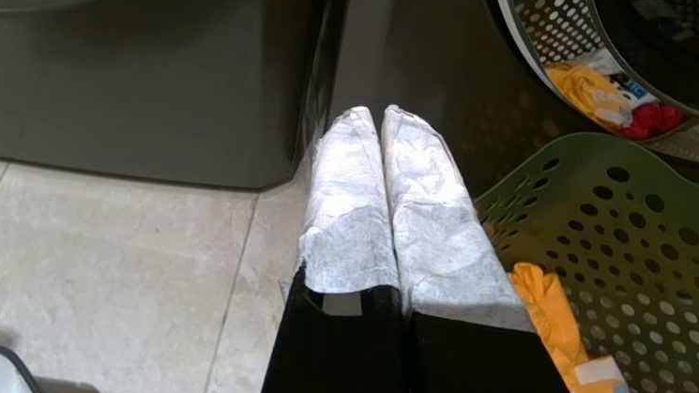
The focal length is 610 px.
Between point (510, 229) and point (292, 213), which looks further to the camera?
point (292, 213)

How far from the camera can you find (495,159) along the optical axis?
2.097ft

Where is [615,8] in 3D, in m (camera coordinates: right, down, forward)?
(0.194, -0.137, 0.441)

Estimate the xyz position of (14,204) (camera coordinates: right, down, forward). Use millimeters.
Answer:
(-435, 11, 770)

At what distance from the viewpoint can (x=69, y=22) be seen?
556mm

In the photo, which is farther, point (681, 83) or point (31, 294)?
point (31, 294)

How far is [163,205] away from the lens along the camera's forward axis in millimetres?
803

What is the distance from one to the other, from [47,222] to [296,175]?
330 millimetres

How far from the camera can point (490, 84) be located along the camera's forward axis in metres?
0.545

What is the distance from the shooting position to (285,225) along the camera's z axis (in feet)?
2.674

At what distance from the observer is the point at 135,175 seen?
0.792m

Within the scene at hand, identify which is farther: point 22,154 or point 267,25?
point 22,154

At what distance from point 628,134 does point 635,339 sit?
252mm

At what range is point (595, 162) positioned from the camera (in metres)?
0.577

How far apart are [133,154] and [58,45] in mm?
194

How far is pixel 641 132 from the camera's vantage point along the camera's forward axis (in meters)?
0.543

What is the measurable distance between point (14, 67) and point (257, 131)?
26.7 cm

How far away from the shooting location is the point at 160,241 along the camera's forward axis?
777 mm

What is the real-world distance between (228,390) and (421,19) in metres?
0.462

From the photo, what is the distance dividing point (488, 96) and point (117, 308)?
492 millimetres

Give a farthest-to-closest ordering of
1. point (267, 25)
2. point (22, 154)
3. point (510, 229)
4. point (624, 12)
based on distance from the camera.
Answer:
point (22, 154) → point (510, 229) → point (267, 25) → point (624, 12)

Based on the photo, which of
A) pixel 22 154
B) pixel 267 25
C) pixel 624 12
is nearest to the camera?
pixel 624 12

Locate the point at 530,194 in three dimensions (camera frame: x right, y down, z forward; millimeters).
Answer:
(178, -2, 613)
